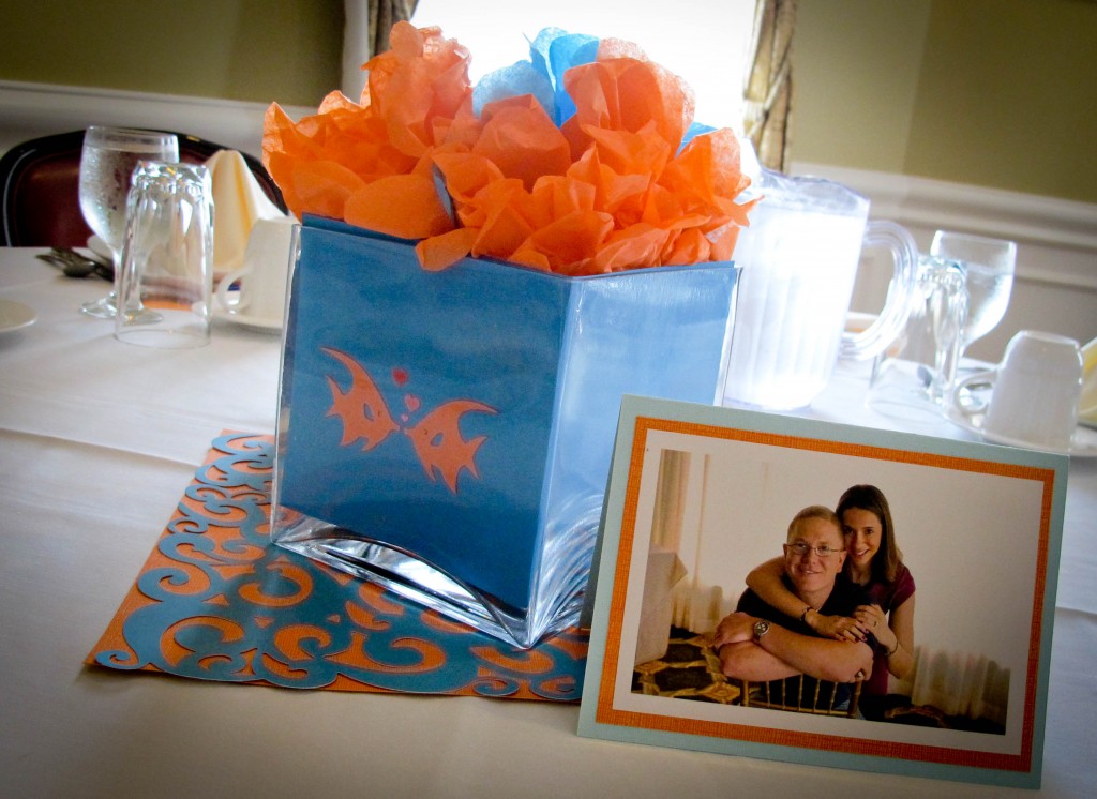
Operator: 100 centimeters: is the framed photo card at (823, 564) farther than that from the camera?
(1) Yes
(2) No
Robot: 2
Operator: So how far away from us is the orange and blue swirl placemat at (301, 609) in this picture?
(1) 83.3 centimeters
(2) 56.1 centimeters
Robot: 2
Operator: What's the range from the camera to the wine glass at (113, 189)?
(1) 104.2 centimeters
(2) 64.6 centimeters
Robot: 1
Operator: Tell me how far into the scene the blue paper lining vase at (472, 418) sits, measured from the camera.
(1) 55.1 centimeters
(2) 29.7 centimeters
Robot: 1
Operator: Checking: how far is point (968, 563) from my camera right now?
(1) 31.8 centimeters
(2) 52.7 centimeters
Robot: 2
